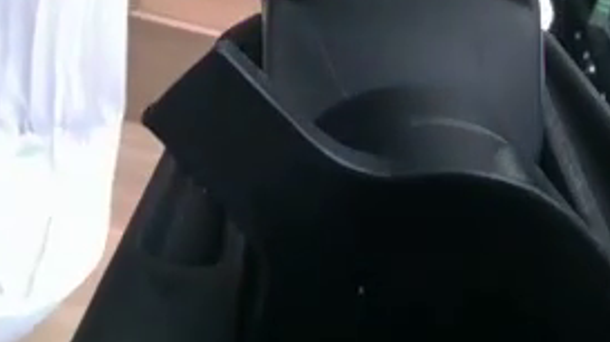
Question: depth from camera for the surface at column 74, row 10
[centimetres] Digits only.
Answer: 42.9

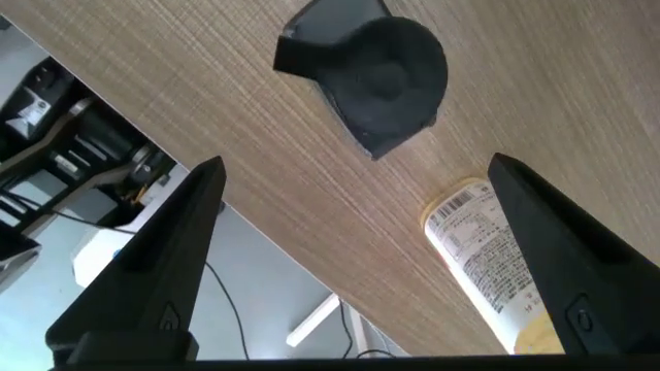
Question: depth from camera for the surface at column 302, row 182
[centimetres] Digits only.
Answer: 23.9

